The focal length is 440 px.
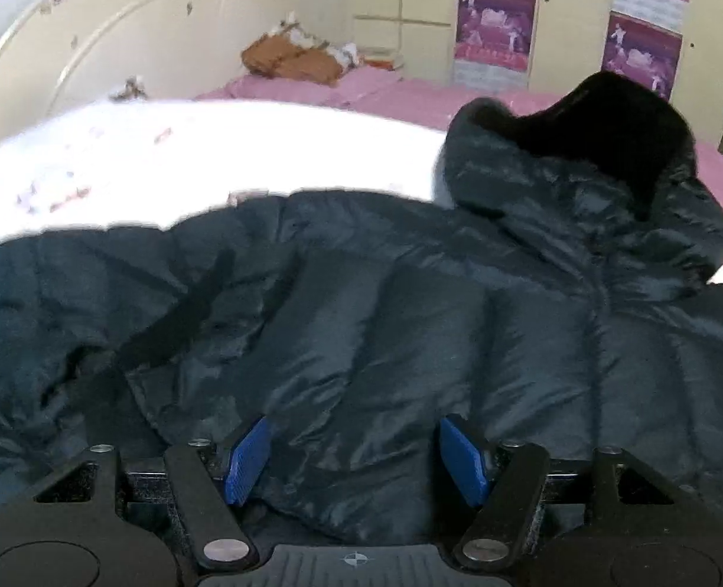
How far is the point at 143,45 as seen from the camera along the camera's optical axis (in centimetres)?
102.7

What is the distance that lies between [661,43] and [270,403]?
7.656ft

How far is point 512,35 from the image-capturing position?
5.957ft

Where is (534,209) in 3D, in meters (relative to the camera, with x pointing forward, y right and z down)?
(0.284, 0.118, -0.058)

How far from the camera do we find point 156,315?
0.200m

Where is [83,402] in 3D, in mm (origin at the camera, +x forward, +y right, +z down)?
(150, -113, 43)

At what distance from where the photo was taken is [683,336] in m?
0.211

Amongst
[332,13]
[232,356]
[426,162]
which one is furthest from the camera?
[332,13]

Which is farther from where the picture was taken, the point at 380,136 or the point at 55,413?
the point at 380,136

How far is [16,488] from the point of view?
0.115 meters

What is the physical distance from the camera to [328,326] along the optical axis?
20.6cm

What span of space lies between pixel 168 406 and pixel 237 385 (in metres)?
0.030

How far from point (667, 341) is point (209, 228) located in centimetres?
28.7

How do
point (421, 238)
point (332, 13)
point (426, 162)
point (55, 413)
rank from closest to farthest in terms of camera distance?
point (55, 413)
point (421, 238)
point (426, 162)
point (332, 13)

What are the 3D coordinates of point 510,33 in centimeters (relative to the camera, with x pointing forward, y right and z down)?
(181.7, 72.9, -128.7)

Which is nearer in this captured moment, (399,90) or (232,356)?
(232,356)

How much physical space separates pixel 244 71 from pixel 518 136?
143.5cm

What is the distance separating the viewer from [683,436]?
0.160 meters

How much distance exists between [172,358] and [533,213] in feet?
0.783

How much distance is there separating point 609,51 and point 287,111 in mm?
1974

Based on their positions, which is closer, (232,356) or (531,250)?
(232,356)

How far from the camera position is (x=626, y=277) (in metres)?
0.251

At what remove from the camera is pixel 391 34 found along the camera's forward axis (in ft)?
6.724
